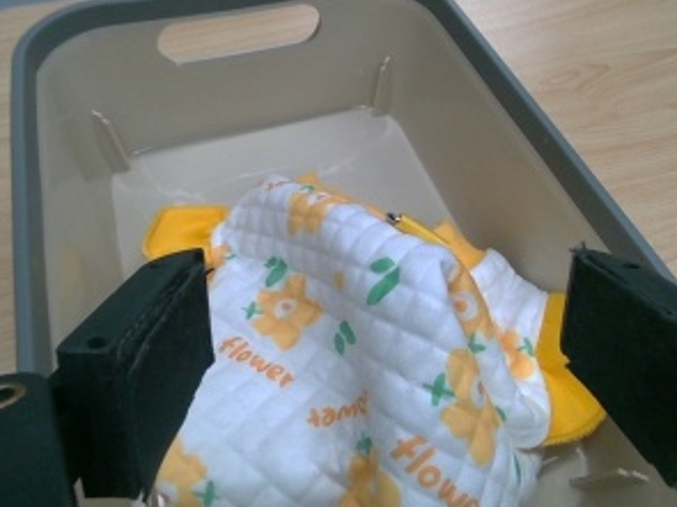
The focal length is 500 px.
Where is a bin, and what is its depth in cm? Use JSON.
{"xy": [379, 102], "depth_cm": 30.3}
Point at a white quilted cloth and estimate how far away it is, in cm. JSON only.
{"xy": [366, 420], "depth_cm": 14.7}
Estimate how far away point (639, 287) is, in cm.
8.1
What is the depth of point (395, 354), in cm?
13.6
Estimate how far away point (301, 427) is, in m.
0.16
